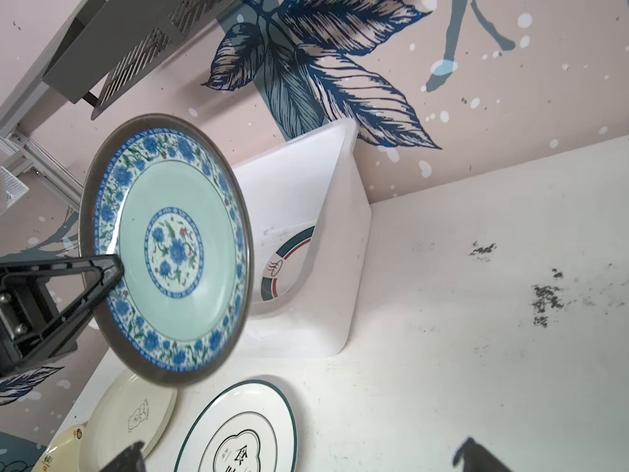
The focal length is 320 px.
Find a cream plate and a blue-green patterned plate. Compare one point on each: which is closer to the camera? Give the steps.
Cream plate: pixel (238, 451), depth ≈ 39.2 cm
Blue-green patterned plate: pixel (162, 213), depth ≈ 21.1 cm
Comparison: 21.1 < 39.2
Closer: blue-green patterned plate
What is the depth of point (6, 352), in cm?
19.5
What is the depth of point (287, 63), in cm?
45.3
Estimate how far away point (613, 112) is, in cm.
38.6
